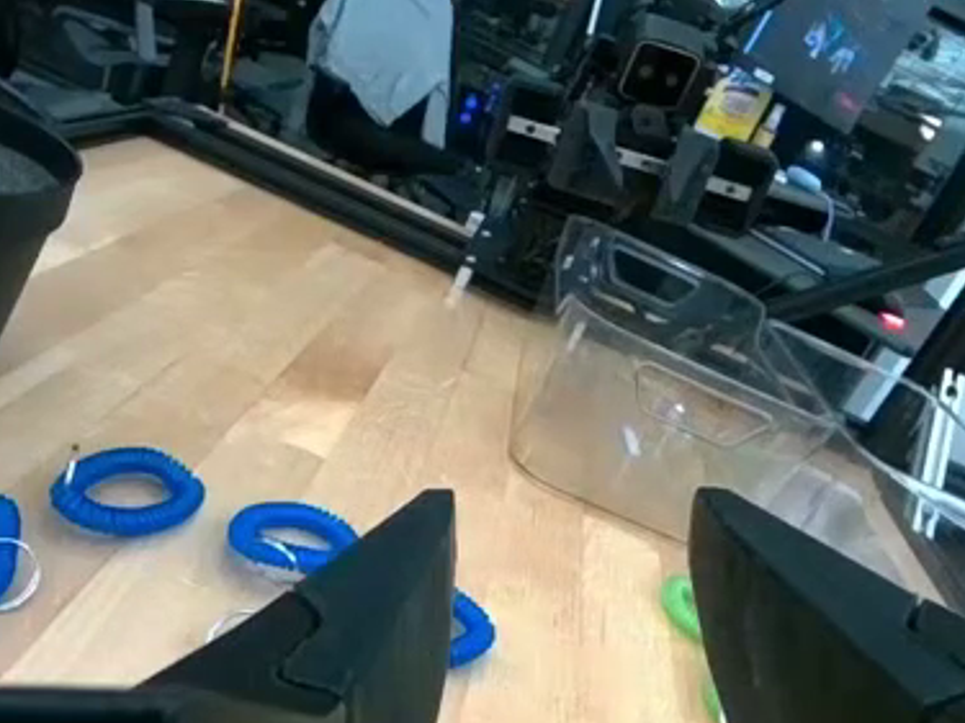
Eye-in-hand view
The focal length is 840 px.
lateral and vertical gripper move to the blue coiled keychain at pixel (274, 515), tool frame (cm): left by 9.5 / down by 11.4
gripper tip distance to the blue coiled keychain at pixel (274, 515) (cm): 25.4
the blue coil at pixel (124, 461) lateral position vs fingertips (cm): left by 15.2
